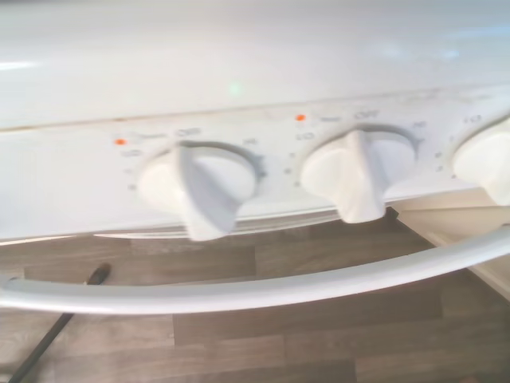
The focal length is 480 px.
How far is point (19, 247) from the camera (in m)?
1.064
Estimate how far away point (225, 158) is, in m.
0.191
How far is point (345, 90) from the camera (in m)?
0.172
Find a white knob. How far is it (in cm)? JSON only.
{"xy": [351, 171], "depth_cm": 19.5}
